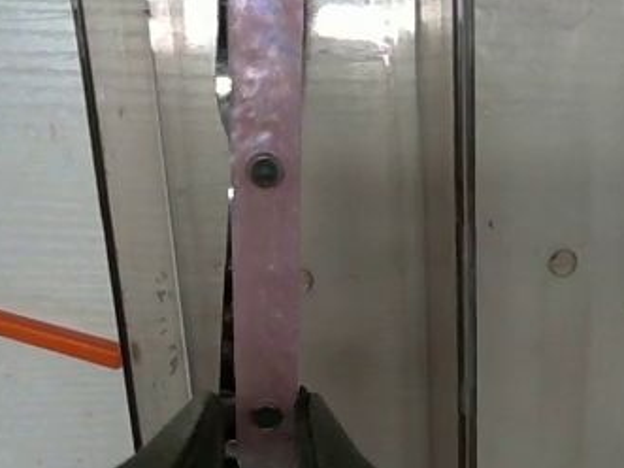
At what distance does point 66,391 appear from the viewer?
0.230 metres

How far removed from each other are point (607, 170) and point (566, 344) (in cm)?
5.3

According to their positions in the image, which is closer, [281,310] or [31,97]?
[281,310]

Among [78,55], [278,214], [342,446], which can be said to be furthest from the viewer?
[78,55]

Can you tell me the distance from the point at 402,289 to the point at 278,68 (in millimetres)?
111

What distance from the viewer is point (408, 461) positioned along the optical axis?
0.232 m

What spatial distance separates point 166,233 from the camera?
8.72 inches

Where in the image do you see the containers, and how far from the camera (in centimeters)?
(574, 148), 21.6 centimeters

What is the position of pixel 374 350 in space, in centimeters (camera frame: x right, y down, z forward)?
(1.9, 3.6, 22.7)

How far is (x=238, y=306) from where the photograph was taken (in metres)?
0.136

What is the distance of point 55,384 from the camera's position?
0.230 metres

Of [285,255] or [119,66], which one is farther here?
[119,66]

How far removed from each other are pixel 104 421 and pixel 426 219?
120 mm

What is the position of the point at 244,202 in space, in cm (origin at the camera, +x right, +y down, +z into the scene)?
(-1.2, -0.5, 13.2)

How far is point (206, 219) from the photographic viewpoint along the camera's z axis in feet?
0.724

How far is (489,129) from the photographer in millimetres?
216

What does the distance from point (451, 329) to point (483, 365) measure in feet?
0.051

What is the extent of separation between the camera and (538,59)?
213 mm

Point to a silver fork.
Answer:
[266,204]
